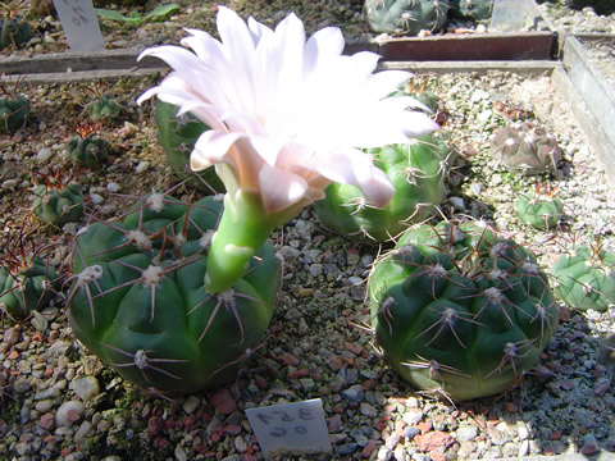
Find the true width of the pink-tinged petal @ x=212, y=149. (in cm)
about 0.6 centimetres

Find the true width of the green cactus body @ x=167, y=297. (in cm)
about 5.4 centimetres

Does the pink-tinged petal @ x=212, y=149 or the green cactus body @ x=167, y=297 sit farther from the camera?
the green cactus body

